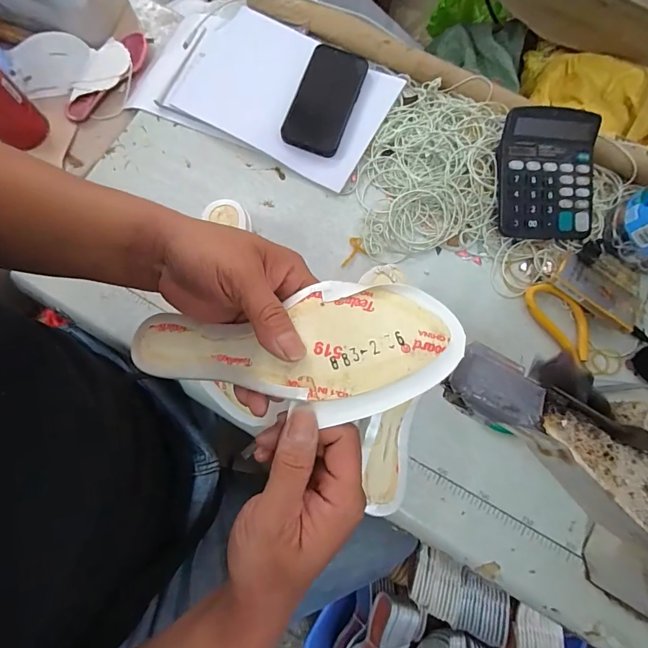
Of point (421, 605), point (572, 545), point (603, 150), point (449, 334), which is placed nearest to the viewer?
point (449, 334)

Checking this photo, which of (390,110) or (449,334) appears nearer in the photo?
(449,334)

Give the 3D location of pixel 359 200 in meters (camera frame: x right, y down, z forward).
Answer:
(0.045, -0.156, 0.500)

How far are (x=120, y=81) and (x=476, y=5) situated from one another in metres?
1.06

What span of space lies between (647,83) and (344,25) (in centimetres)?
62.1

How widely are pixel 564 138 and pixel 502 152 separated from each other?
78 mm

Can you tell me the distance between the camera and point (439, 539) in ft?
1.38

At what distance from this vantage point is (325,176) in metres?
0.50

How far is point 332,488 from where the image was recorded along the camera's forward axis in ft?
0.79

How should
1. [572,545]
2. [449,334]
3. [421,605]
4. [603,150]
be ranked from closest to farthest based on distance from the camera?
[449,334] < [572,545] < [603,150] < [421,605]

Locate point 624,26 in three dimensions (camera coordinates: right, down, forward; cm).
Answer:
(54.3, -53.7, 71.7)

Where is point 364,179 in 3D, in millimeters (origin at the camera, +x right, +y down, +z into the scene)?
(52, -184, 505)

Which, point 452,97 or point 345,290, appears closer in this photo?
point 345,290

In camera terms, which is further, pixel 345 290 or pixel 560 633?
pixel 560 633

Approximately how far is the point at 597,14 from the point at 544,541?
886 millimetres

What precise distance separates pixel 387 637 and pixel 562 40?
4.265ft

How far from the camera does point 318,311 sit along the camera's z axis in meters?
0.27

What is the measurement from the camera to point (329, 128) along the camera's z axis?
0.50m

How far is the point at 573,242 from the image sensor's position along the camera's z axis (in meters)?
0.48

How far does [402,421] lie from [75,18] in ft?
2.21

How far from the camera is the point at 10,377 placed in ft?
0.97

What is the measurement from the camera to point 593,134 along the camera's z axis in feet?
1.53

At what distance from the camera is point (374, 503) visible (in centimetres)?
37.7
